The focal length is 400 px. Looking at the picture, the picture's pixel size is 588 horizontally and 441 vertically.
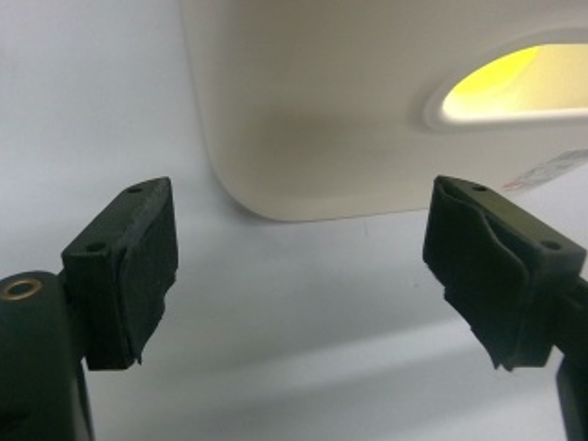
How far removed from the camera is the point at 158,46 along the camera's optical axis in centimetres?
19.5

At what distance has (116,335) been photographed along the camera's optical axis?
7.4cm

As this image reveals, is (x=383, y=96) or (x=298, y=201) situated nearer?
(x=383, y=96)

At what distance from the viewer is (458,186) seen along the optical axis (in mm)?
100

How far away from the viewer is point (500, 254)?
0.082m

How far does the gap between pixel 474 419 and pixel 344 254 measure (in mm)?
84

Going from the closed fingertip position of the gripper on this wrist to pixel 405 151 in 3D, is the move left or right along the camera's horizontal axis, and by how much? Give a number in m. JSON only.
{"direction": "right", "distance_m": 0.032}

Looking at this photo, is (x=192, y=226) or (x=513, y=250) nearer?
(x=513, y=250)

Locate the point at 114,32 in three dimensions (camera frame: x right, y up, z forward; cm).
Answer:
(-8.9, 9.3, 19.2)

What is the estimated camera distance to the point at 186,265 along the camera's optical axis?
0.519ft

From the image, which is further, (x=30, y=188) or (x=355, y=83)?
(x=30, y=188)

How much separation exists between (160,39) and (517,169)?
0.172 m

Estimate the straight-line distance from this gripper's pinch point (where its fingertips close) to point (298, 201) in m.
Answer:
0.041

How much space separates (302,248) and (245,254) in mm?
25

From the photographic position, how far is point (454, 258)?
97mm

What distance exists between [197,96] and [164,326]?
0.106m

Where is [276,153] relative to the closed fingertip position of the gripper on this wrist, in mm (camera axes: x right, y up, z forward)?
(-4, 15, 8)

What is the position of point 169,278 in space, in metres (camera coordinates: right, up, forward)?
(-0.031, -0.014, 0.097)

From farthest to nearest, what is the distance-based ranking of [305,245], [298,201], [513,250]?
1. [305,245]
2. [298,201]
3. [513,250]

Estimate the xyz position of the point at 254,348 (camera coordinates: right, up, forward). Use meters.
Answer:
(-0.015, -0.049, 0.153)

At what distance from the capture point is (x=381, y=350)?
0.542ft

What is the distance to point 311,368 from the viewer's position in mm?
155

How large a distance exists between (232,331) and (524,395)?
0.418 feet

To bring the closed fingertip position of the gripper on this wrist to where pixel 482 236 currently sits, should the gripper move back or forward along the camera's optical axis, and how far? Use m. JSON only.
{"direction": "back", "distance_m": 0.020}

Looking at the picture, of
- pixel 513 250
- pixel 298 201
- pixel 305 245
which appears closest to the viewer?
pixel 513 250

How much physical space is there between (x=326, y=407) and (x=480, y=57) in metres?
0.128

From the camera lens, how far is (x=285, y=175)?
12.8cm
